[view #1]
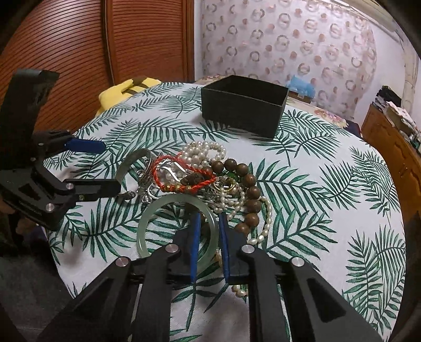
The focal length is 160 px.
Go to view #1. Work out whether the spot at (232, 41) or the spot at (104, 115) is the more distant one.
the spot at (232, 41)
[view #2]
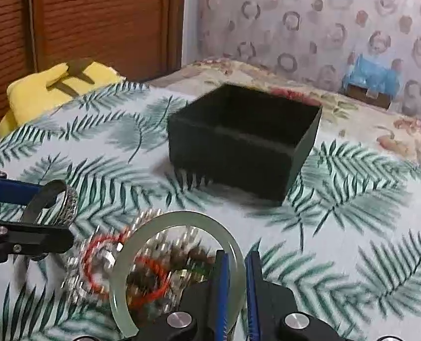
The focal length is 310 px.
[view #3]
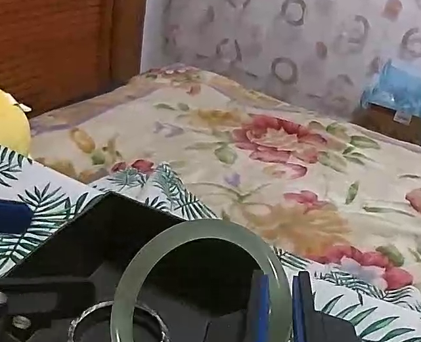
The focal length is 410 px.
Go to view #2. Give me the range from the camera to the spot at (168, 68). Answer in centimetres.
152.0 cm
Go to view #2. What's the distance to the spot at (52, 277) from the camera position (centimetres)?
20.0 cm
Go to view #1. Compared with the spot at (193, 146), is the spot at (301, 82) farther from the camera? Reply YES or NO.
YES
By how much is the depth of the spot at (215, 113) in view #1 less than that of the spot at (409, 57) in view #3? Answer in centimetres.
149.1 cm
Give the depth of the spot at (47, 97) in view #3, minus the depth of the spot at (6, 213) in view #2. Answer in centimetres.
90.4 cm
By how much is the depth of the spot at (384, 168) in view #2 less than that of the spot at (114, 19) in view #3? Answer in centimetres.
98.1 cm
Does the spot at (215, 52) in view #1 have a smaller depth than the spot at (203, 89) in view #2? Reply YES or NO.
NO
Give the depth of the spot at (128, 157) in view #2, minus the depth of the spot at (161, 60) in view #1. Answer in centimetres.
-58.4 cm
